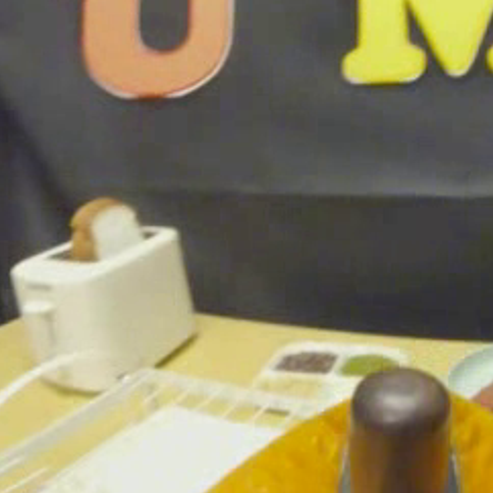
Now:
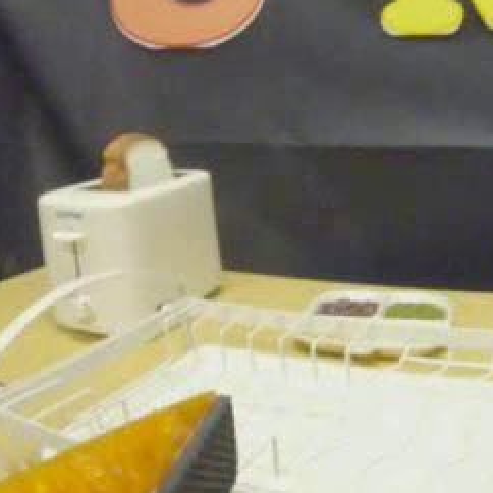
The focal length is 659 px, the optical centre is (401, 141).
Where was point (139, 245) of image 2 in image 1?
[106, 314]
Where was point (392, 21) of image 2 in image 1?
[353, 69]
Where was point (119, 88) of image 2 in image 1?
[96, 137]
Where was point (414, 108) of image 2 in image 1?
[379, 157]
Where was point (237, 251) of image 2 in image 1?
[212, 300]
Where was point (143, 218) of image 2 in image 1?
[109, 288]
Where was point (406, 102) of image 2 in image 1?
[371, 151]
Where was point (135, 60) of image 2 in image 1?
[110, 109]
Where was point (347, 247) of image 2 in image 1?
[319, 289]
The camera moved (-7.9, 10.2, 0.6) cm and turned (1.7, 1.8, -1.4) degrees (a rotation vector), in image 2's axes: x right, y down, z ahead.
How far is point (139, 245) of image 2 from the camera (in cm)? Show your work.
Match in image 1: (106, 314)
Lens distortion: too large to triangulate
Depth by eye ≈ 59.3 cm
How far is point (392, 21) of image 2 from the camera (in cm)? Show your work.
Match in image 1: (353, 69)
Lens distortion: too large to triangulate
Depth by eye ≈ 90.7 cm
